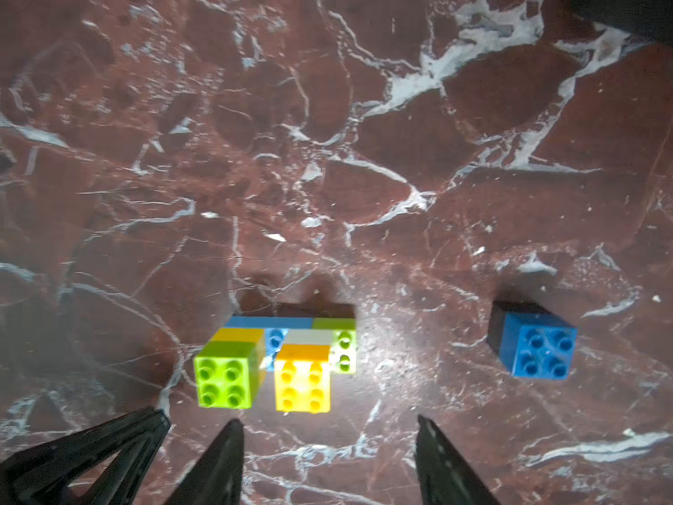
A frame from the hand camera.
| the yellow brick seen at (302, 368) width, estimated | 32 mm |
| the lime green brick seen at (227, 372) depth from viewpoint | 175 mm |
